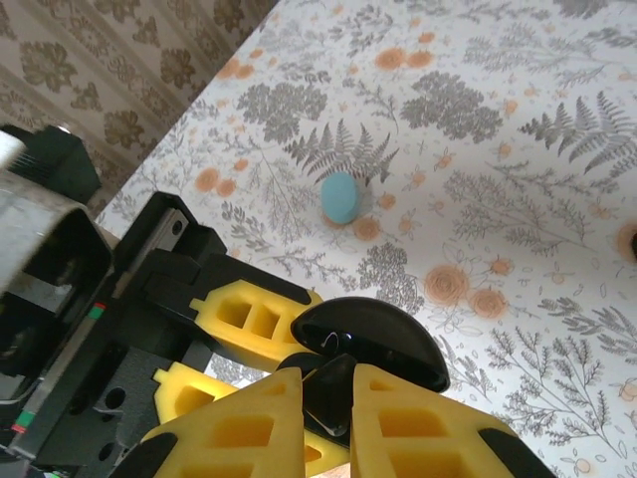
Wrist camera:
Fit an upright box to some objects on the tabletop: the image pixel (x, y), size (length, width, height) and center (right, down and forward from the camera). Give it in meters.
1. light blue oval object: [339, 191]; [0.058, 0.041, 0.026]; [0.028, -0.044, 0.448] m

